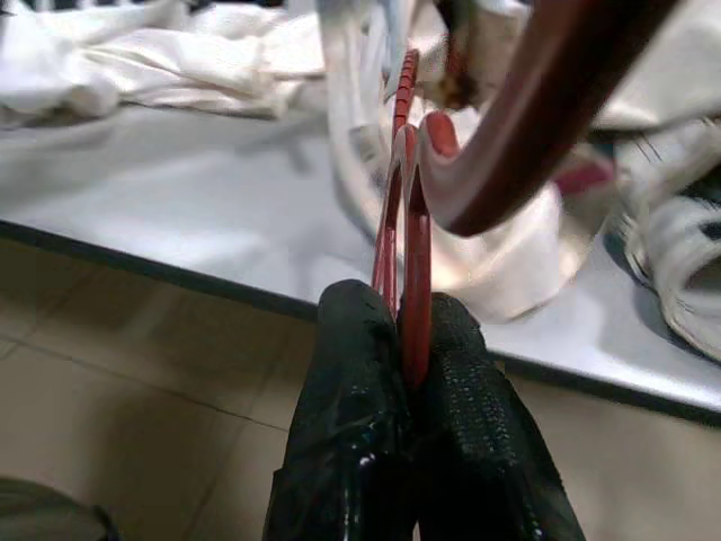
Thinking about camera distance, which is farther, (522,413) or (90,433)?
(90,433)

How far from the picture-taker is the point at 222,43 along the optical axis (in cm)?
36.8

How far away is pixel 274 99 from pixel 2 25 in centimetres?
19.2

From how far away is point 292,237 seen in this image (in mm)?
256

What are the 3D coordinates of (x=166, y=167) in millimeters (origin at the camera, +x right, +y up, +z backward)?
(-126, 63, -291)

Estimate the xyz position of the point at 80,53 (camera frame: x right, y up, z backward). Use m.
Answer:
(-0.206, 0.155, -0.331)

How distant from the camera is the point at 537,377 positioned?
21.1cm

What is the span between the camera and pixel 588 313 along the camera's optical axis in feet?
0.751

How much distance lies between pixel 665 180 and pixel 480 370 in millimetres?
236

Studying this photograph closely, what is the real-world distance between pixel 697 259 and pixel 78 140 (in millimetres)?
364

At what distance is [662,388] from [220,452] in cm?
84.5

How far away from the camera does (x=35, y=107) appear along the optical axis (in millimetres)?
308

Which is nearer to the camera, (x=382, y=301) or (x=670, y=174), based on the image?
(x=382, y=301)

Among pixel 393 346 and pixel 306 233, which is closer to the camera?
pixel 393 346

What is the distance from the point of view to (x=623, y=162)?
298 mm

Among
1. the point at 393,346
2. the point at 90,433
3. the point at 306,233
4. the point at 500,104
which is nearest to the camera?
the point at 500,104

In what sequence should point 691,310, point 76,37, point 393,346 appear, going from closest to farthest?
point 393,346
point 691,310
point 76,37

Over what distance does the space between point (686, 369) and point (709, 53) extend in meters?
0.209

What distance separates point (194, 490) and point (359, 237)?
0.782 meters

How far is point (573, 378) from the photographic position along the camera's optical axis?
0.207 m

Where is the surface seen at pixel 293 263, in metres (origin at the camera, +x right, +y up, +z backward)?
(-0.036, 0.001, -0.243)

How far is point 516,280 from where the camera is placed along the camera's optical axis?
0.707 ft

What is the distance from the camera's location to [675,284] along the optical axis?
0.677 ft
